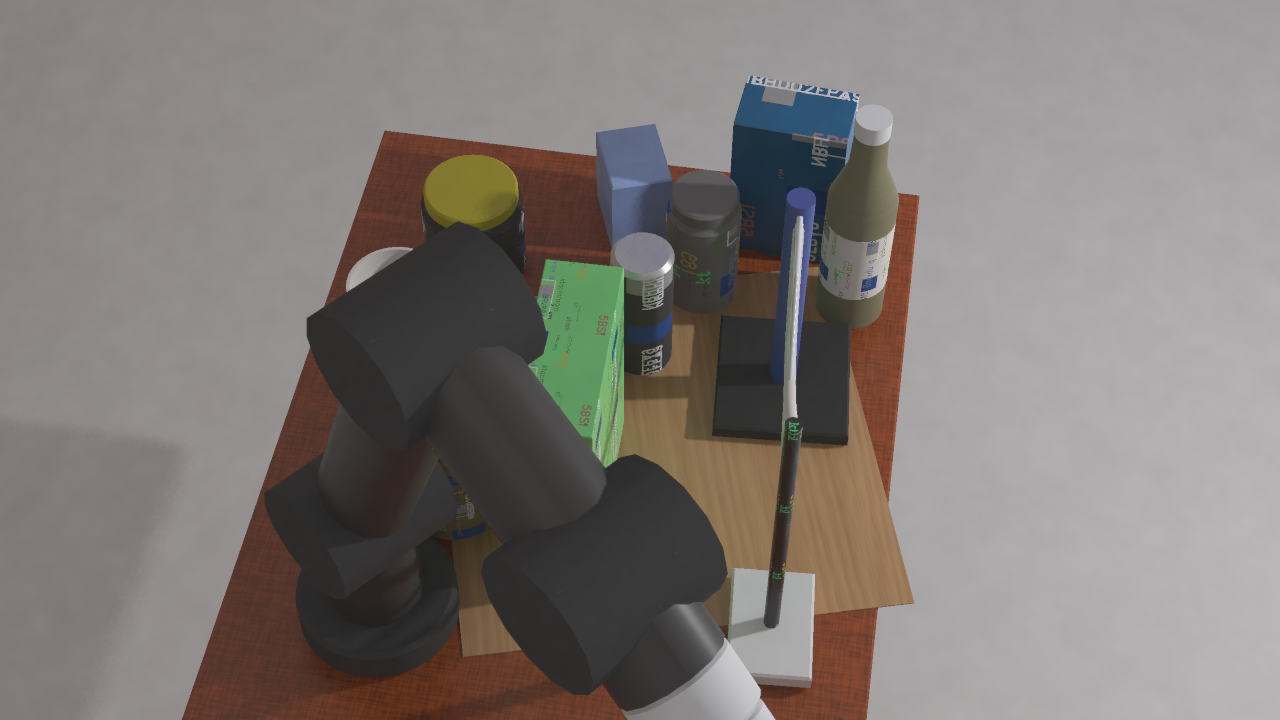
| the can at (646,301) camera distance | 5.3 feet. |
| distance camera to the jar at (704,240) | 5.5 feet. |
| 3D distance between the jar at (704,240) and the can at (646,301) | 0.3 feet. |
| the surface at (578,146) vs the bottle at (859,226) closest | The bottle at (859,226). |
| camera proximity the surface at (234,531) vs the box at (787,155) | The box at (787,155). |
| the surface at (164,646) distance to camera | 7.6 feet. |
